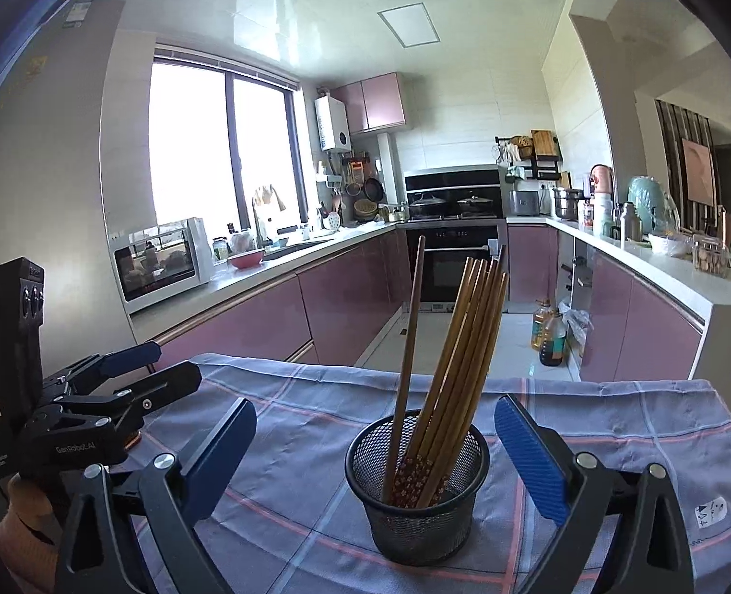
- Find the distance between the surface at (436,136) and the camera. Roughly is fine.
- about 252 cm
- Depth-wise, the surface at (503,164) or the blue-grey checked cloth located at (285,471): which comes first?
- the blue-grey checked cloth located at (285,471)
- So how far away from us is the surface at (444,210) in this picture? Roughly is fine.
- about 245 cm
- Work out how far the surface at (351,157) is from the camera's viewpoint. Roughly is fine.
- about 273 cm
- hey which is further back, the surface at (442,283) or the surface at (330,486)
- the surface at (442,283)
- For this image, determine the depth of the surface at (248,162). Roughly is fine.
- about 183 cm
